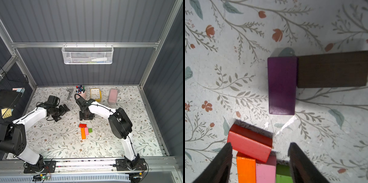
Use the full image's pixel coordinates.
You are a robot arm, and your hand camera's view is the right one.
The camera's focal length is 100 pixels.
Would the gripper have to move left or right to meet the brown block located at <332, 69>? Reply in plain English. Going by the photo, right.
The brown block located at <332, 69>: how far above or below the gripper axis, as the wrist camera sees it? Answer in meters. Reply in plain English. A correction of 0.061 m up.
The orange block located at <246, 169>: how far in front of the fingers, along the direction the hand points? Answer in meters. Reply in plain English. 0.024 m from the fingertips.
